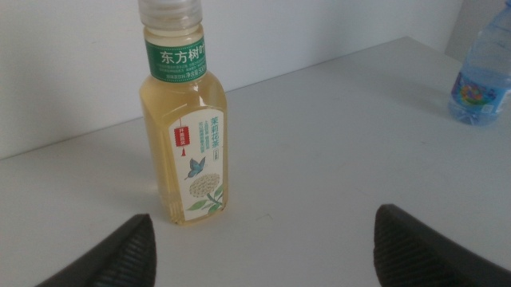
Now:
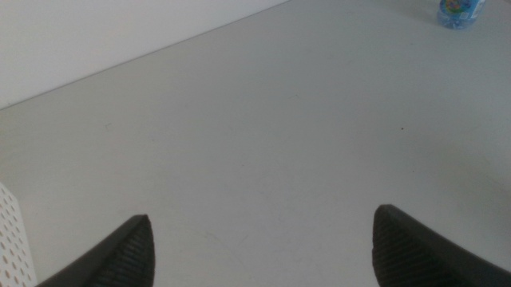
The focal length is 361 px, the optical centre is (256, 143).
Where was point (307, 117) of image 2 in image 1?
[283, 252]
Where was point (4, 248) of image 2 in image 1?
out of view
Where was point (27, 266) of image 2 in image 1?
out of view
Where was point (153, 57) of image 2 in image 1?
[64, 146]
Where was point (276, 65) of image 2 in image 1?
[239, 166]
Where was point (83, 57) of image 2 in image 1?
out of view
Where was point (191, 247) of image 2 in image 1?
out of view
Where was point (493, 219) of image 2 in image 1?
out of view
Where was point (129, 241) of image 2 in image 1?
on the gripper
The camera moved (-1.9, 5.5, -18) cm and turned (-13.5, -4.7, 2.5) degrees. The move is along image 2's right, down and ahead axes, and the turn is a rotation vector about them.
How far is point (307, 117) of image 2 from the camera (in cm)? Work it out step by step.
Match in image 1: (283, 252)
Lens distortion: small
Without the rotation = (283, 252) rotated by (13.5, 4.7, -2.5) degrees = (314, 163)
Shift in y = 163 - 117 = 46 px
Pixels from centre = 163 - 143 = 20 px
Depth = (focal length * move down - pixels from centre * move ahead) / shift = (361 * 5.5 - 20 * (-18)) / 46 = (1985.5 - (-360)) / 46 = 2345.5 / 46 = 51.0 cm
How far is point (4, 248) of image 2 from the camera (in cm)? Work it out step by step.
Match in image 1: out of view, so can't triangulate
Depth by eye ≈ 36.0 cm
